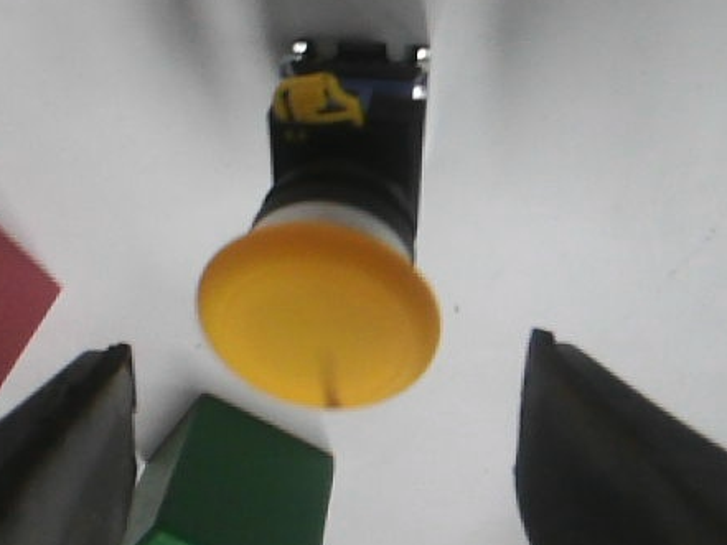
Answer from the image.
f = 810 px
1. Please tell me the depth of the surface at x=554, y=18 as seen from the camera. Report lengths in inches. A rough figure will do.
It's 6 inches away.
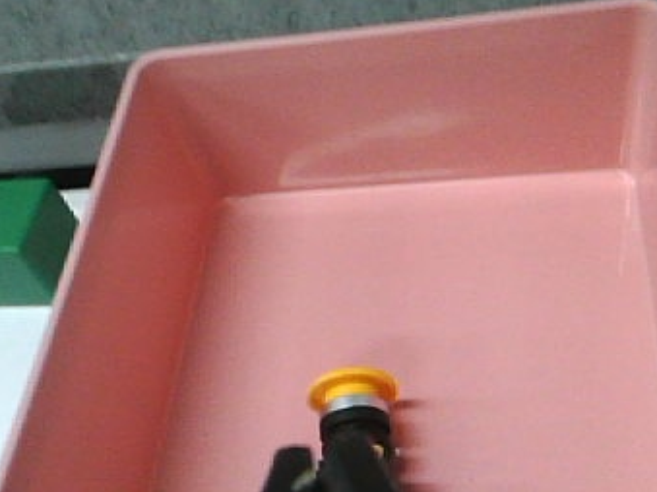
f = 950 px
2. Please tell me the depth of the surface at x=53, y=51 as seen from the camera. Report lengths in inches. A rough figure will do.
It's 19 inches away.
